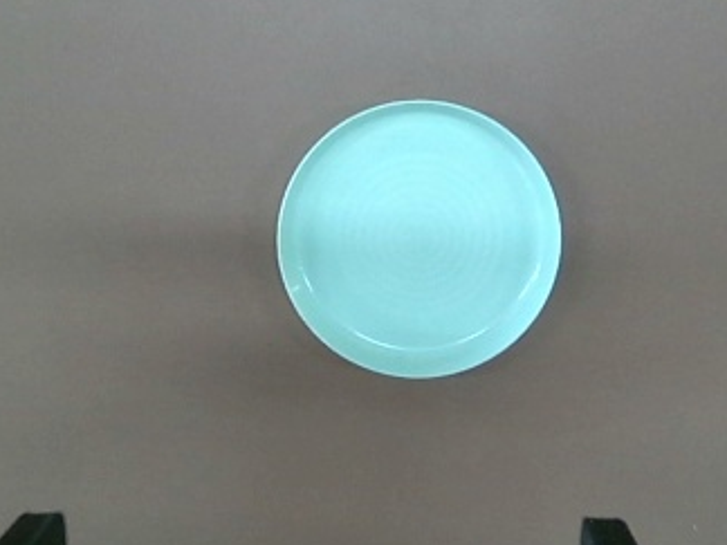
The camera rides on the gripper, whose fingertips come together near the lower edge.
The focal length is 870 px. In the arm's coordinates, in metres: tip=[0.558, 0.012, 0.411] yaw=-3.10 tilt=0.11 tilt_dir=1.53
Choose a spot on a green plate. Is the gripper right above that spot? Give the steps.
Green plate: pixel (416, 238)
Going straight down, the gripper lands at: (371, 181)
Error right in the picture ≈ 0.028 m
Error up in the picture ≈ -0.039 m
Picture right, in the arm's axes = (cos(yaw), sin(yaw)) = (cos(-3.10), sin(-3.10)) = (-0.999, -0.042)
Picture up, in the arm's axes = (-sin(yaw), cos(yaw)) = (0.042, -0.999)
Move = error right × picture right + error up × picture up = 0.028 × (-0.999, -0.042) + (-0.039) × (0.042, -0.999) = (-0.030, 0.038) m
Target = tip + move = (0.558, 0.012) + (-0.030, 0.038) = (0.528, 0.050) m
Distance to move = √((-0.030)² + 0.038²) = 0.048 m
Lined up (within 0.02 m)? 0.048 ≥ 0.02, so no
